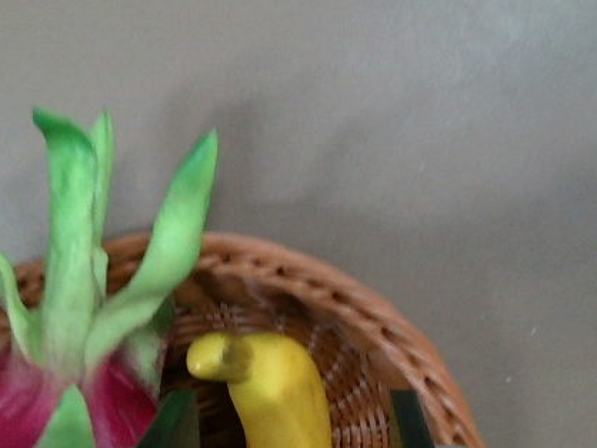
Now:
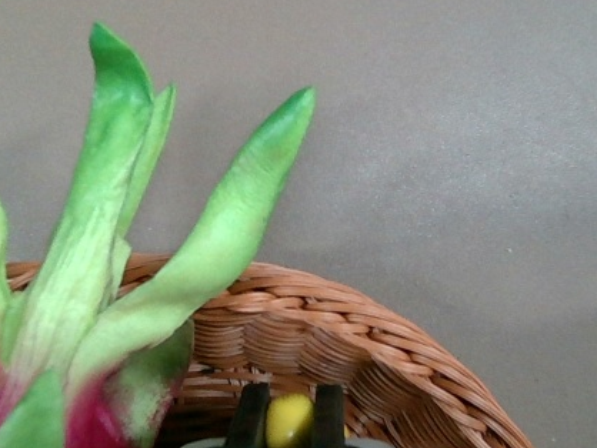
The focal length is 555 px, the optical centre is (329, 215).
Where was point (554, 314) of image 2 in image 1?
[470, 214]
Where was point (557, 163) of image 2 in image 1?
[455, 80]
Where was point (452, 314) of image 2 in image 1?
[380, 230]
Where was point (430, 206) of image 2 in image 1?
[346, 143]
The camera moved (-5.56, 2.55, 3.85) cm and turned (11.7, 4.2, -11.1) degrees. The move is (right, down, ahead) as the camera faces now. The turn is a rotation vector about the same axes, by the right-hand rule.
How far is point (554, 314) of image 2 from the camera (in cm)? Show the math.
Same point in image 1: (470, 214)
Lens distortion: small
Corrected for the turn = (470, 214) rotated by (-11.7, -4.2, 11.1) degrees = (417, 351)
Disparity in x = 417 - 554 = -137 px
Pixels from centre = 417 - 329 = 88 px
Depth = (focal length * move right - pixels from centre * move ahead) / disparity = (555 * (-5.56) - 88 * 3.85) / (-137) = (-3085.8 - 338.8) / (-137) = -3424.6 / (-137) = 25.0 cm
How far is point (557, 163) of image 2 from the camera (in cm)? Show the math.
Same point in image 1: (455, 80)
Lens distortion: small
Corrected for the turn = (455, 80) rotated by (-11.7, -4.2, 11.1) degrees = (422, 218)
Disparity in x = 422 - 557 = -135 px
Pixels from centre = 422 - 329 = 93 px
Depth = (focal length * move right - pixels from centre * move ahead) / disparity = (555 * (-5.56) - 93 * 3.85) / (-135) = (-3085.8 - 358.05) / (-135) = -3443.85 / (-135) = 25.5 cm
